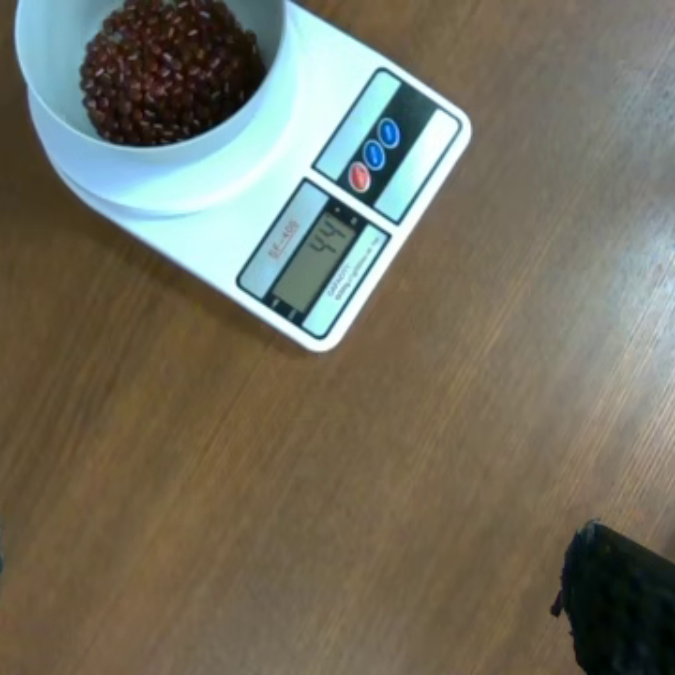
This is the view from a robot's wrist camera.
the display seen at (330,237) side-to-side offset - 2.1 cm right
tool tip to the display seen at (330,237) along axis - 24.0 cm
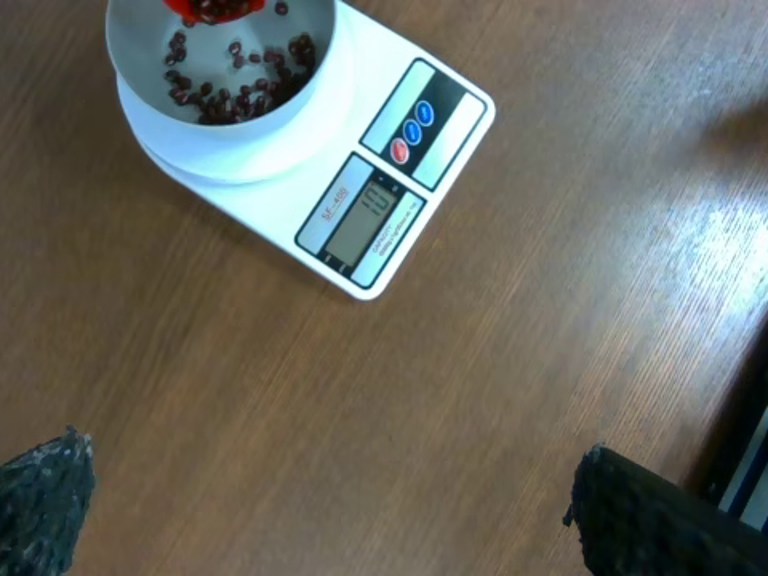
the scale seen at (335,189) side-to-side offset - 0.4 cm left
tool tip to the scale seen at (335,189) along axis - 24.1 cm
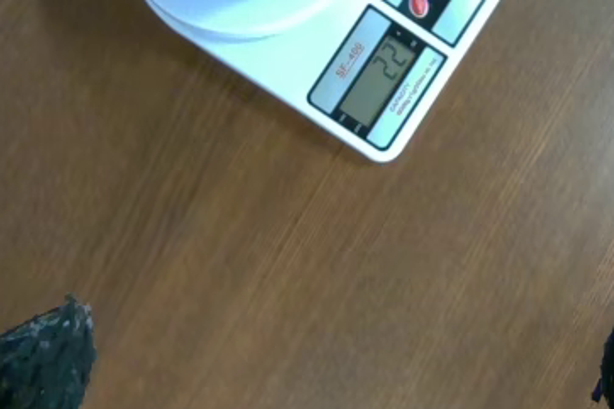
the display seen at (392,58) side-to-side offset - 2.1 cm right
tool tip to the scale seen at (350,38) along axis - 24.4 cm
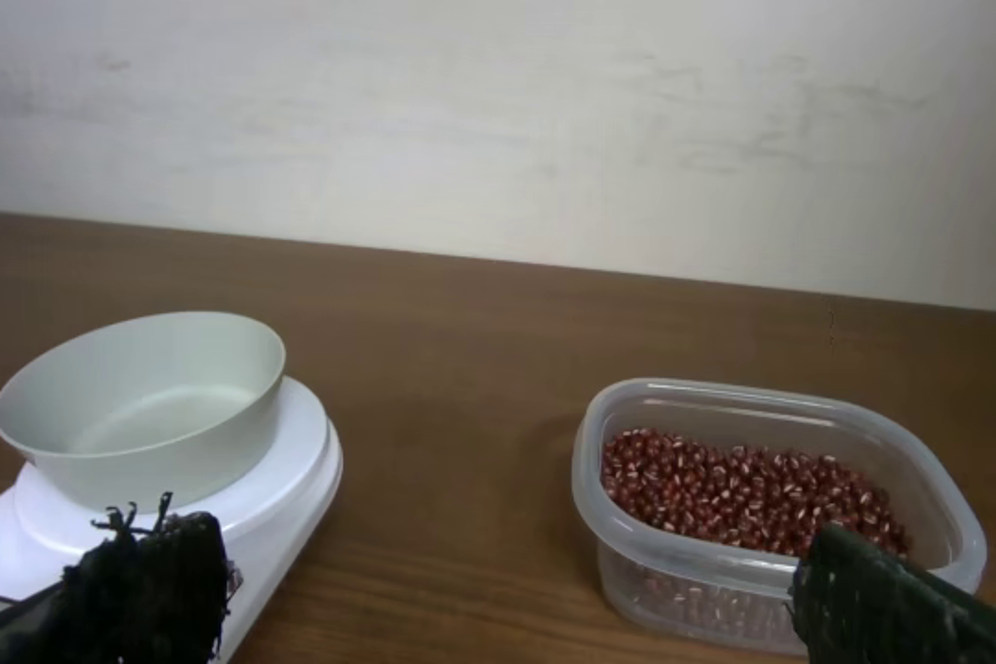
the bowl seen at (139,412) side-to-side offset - 20.9 cm left
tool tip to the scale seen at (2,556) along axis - 12.4 cm
